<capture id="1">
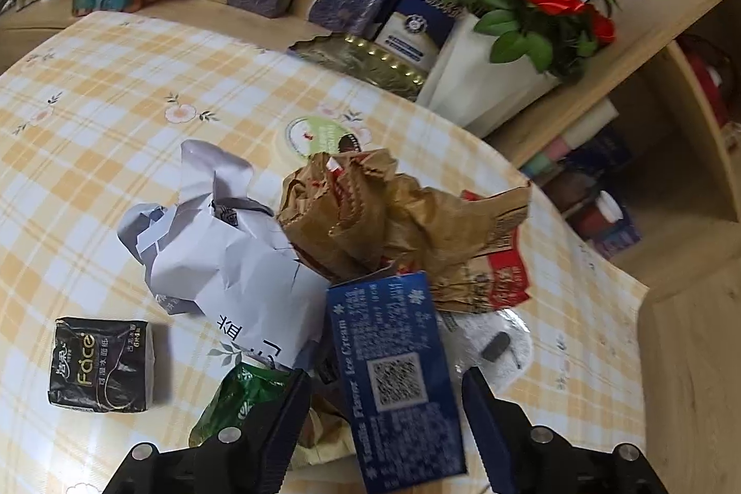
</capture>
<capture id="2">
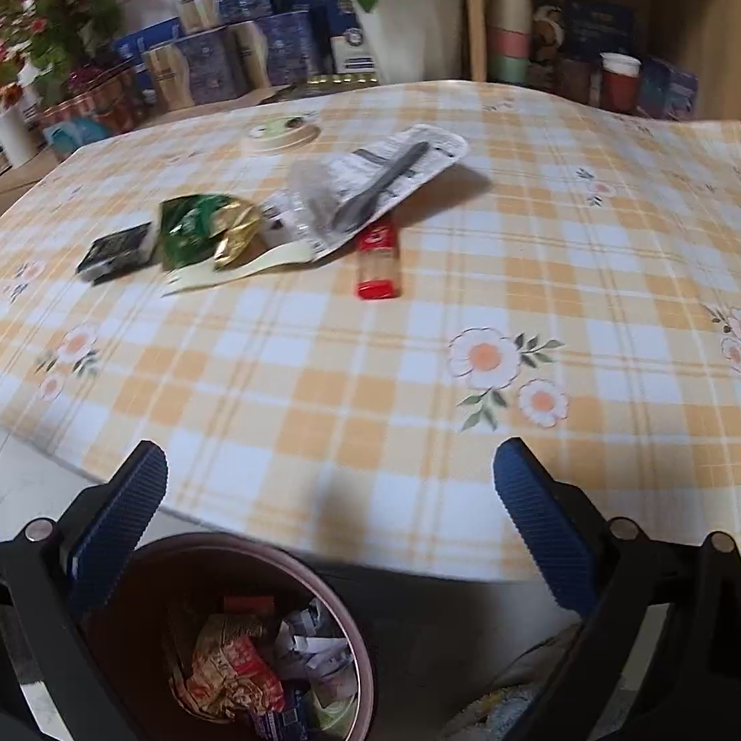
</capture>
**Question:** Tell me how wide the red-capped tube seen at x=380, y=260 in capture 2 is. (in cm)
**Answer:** around 2.6cm

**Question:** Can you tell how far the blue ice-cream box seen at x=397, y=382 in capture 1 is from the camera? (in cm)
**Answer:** around 11.2cm

